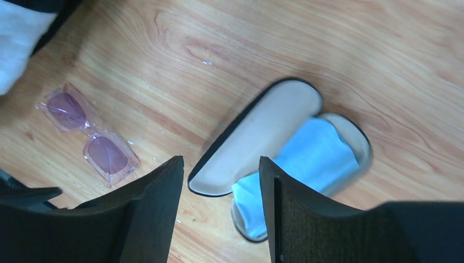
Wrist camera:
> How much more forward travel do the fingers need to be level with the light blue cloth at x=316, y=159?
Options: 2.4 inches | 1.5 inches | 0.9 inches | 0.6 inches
1.5 inches
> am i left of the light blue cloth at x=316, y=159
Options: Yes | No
Yes
